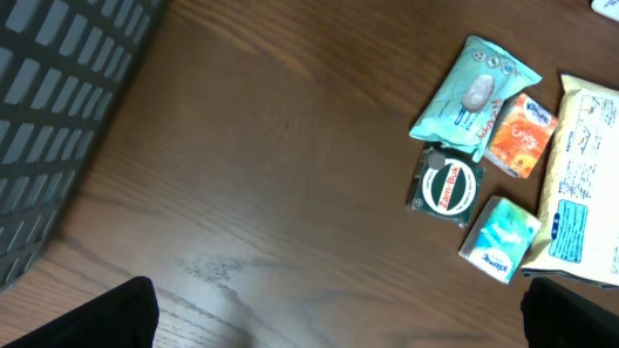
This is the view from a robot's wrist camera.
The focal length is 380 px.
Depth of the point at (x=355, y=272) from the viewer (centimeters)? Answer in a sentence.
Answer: Relative to the camera, the point at (x=355, y=272) sits at a depth of 39.2 centimeters.
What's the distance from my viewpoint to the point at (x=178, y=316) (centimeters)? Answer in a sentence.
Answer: The distance from the camera to the point at (x=178, y=316) is 38.5 centimeters.
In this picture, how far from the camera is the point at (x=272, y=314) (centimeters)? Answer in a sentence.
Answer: In this image, the depth of the point at (x=272, y=314) is roughly 39.0 centimeters.
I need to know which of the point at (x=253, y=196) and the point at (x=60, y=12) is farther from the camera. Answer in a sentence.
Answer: In this photo, of the point at (x=253, y=196) and the point at (x=60, y=12), the more distant one is the point at (x=253, y=196).
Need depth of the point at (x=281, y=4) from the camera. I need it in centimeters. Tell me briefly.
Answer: The depth of the point at (x=281, y=4) is 38.4 centimeters.
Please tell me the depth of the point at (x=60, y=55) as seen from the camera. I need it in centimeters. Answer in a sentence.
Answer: The z-distance from the camera to the point at (x=60, y=55) is 23.6 centimeters.
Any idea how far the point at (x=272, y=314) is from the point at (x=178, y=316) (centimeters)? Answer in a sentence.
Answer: The direct distance between the point at (x=272, y=314) and the point at (x=178, y=316) works out to 9.1 centimeters.
